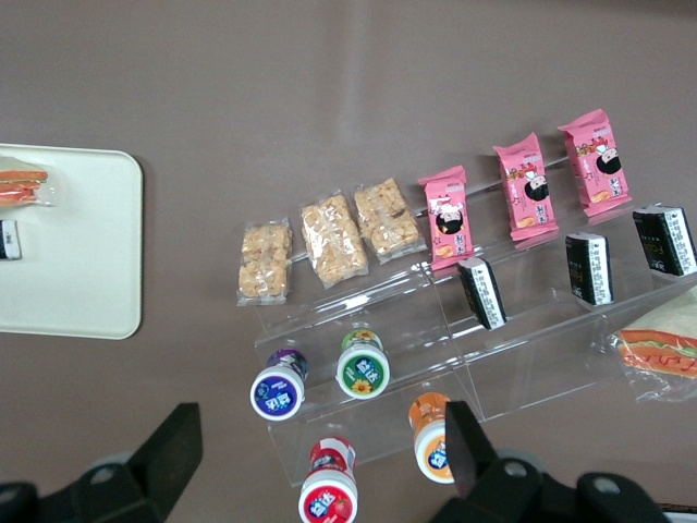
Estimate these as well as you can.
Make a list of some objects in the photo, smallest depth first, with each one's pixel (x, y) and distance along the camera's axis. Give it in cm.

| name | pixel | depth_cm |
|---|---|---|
| packaged sandwich | [664, 339] | 39.8 |
| pink snack packet | [590, 145] | 51.2 |
| pink snack packet | [525, 186] | 51.6 |
| pink snack packet | [451, 239] | 52.6 |
| wrapped oat cracker | [387, 223] | 54.4 |
| wrapped oat cracker | [334, 248] | 55.2 |
| packaged sandwich | [21, 182] | 55.6 |
| wrapped oat cracker | [266, 248] | 55.8 |
| clear acrylic display stand | [552, 343] | 58.7 |
| white tray | [78, 274] | 59.7 |

